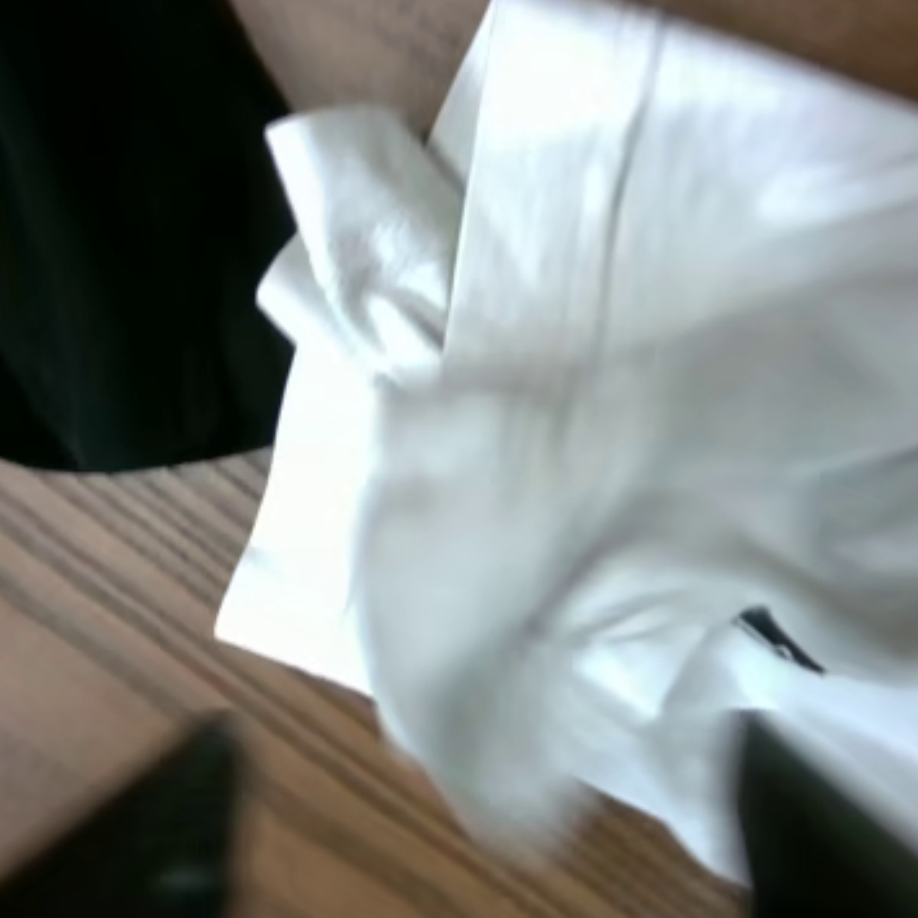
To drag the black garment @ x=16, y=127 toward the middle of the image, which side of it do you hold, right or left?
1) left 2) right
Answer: 2) right
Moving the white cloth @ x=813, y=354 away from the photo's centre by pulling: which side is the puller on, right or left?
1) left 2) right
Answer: 2) right
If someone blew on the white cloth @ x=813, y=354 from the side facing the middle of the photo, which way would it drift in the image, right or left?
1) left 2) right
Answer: 2) right
